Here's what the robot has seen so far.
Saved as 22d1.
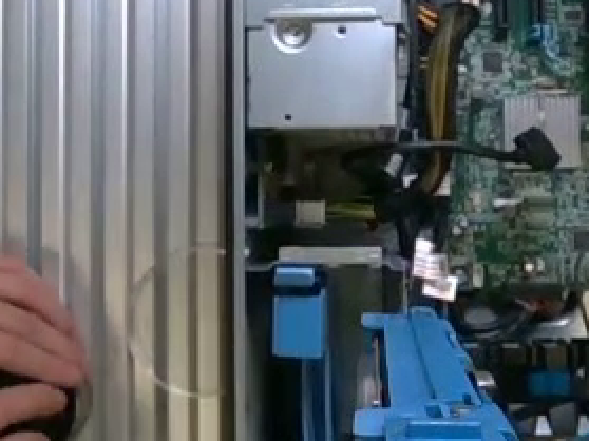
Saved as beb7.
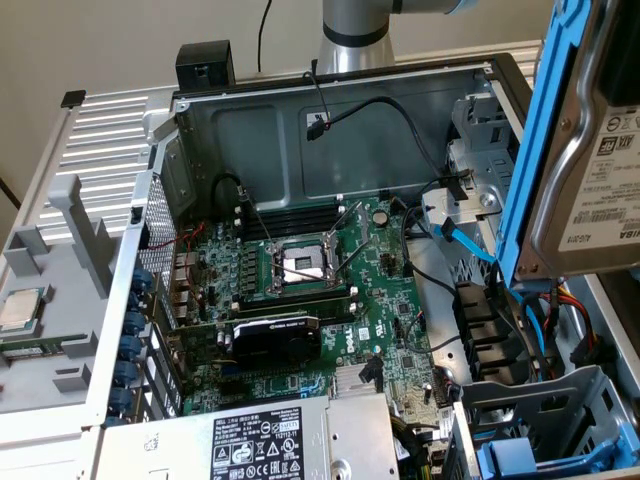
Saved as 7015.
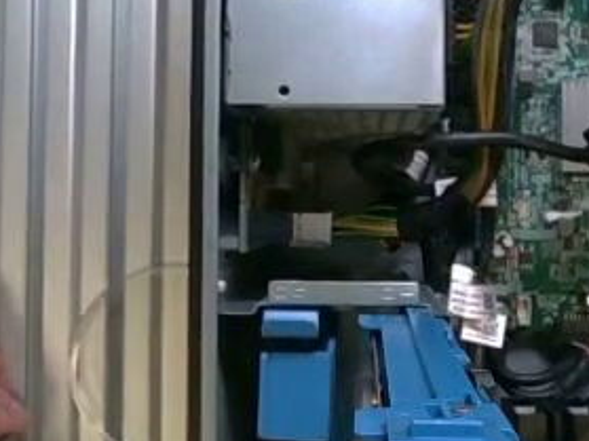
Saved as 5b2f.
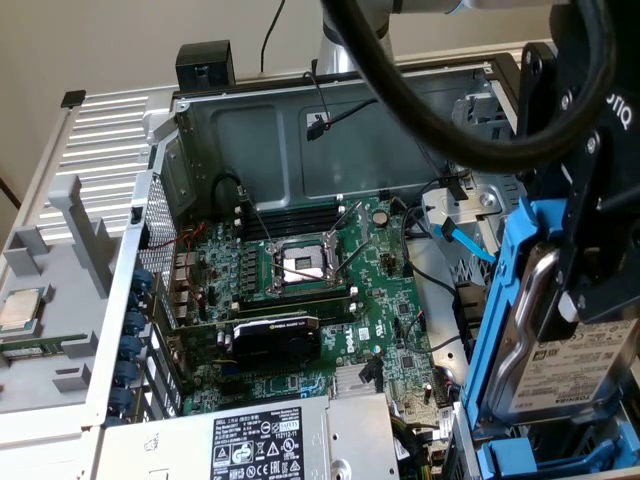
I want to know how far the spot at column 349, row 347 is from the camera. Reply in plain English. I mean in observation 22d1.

38.2 centimetres, roughly.

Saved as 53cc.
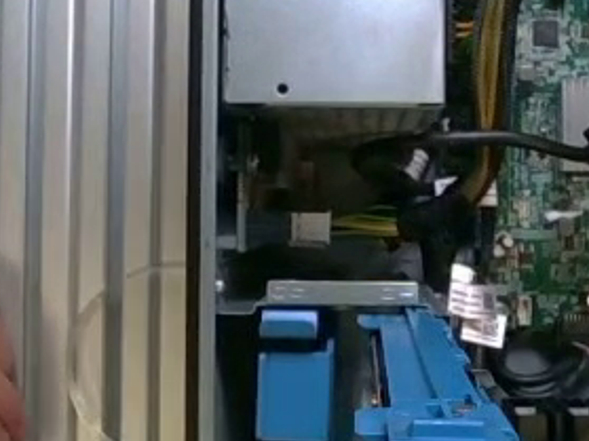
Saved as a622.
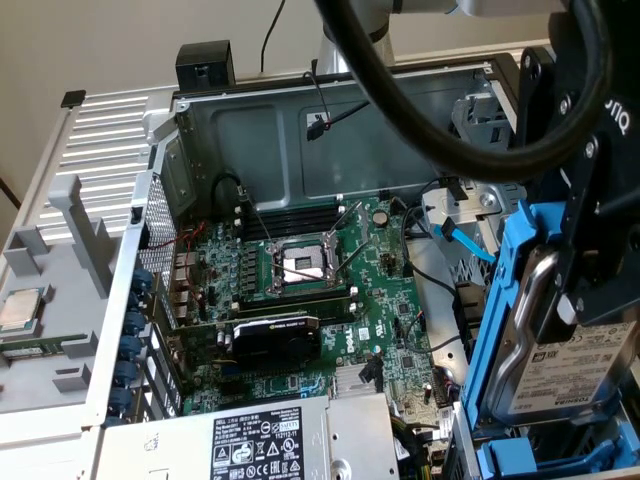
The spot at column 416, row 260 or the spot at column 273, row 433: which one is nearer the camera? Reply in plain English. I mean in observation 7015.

I'd say the spot at column 273, row 433.

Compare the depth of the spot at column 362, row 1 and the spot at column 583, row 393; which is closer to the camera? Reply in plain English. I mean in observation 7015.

The spot at column 362, row 1 is nearer the lens.

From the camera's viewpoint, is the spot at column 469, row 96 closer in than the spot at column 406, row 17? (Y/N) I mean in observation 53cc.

N

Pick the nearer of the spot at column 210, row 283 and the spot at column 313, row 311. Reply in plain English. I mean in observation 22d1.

Pretty sure it's the spot at column 313, row 311.

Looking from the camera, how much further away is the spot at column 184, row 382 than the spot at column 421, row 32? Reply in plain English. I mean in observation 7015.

by 18.1 centimetres

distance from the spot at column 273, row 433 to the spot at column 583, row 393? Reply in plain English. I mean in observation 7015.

approx 19.7 centimetres

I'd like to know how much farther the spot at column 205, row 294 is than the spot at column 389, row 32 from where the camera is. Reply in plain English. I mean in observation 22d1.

Around 18.5 centimetres deeper.

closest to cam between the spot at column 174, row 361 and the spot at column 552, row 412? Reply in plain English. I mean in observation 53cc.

The closer one is the spot at column 552, row 412.

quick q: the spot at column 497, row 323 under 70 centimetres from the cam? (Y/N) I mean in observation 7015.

Y

